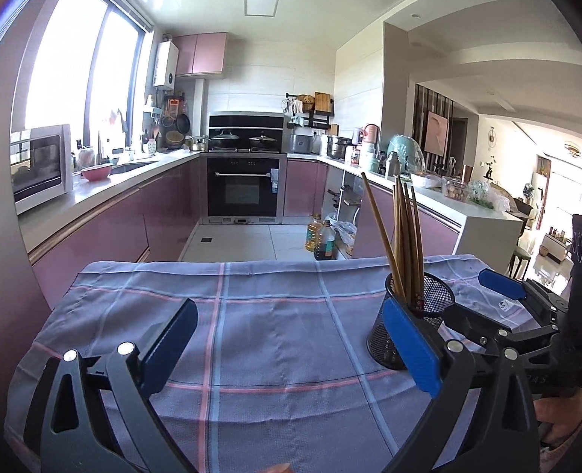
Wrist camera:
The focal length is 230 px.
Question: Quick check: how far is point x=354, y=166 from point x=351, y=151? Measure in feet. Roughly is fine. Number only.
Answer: 1

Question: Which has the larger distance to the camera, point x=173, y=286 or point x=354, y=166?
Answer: point x=354, y=166

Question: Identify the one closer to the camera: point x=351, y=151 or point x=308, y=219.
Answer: point x=351, y=151

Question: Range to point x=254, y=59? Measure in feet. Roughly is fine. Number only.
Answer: 7

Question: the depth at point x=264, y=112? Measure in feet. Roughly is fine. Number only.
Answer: 8

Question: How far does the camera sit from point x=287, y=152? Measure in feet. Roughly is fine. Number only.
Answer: 8

